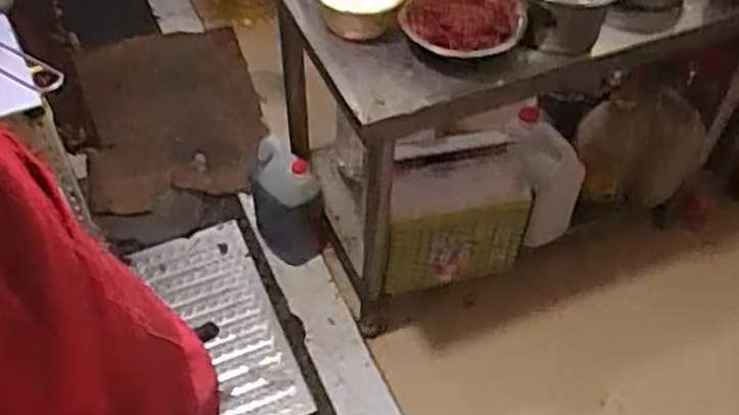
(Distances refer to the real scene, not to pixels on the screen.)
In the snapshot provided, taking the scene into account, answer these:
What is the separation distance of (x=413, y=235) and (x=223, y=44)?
108.6 cm

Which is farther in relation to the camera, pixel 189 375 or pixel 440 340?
pixel 440 340

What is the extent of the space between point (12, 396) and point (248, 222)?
1.64 metres

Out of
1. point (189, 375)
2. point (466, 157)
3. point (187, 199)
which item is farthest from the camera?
point (187, 199)

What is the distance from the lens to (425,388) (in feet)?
5.69

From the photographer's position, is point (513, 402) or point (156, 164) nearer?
point (513, 402)

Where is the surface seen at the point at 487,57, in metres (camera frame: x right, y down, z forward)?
(0.176, -0.223, 1.140)

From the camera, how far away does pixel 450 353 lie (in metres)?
1.75

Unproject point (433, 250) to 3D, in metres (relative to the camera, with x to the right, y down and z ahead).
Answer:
(0.132, 0.090, 1.542)

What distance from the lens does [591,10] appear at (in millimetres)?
1214

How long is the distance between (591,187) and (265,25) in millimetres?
1079

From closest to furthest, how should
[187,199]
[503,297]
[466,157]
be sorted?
[466,157] < [503,297] < [187,199]

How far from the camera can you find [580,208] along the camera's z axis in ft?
5.86

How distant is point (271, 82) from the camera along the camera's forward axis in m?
2.23

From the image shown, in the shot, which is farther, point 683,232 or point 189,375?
point 683,232

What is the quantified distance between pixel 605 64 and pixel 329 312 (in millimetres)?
823

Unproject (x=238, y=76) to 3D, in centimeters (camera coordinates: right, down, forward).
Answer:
(-38.1, -38.1, 223.0)

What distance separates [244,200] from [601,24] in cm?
97.2

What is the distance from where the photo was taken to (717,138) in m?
1.96

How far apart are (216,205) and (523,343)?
0.84 meters

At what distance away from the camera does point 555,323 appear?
1.70 meters

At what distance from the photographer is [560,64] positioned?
125.4 centimetres

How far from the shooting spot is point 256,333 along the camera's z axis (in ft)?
5.60
